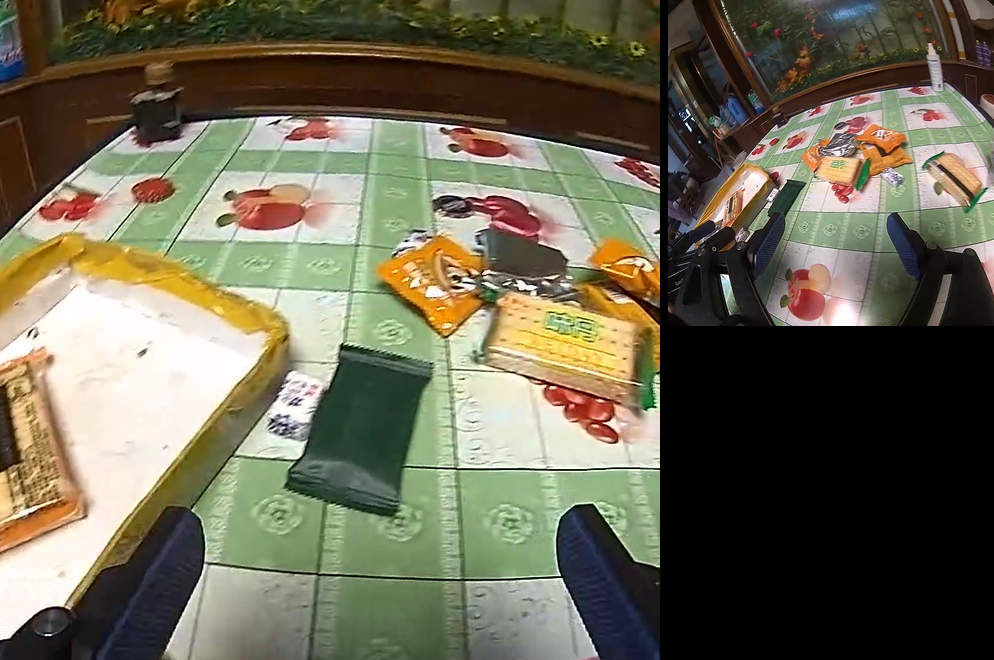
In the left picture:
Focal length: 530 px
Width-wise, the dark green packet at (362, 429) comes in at 5cm.
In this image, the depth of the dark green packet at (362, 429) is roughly 26cm.
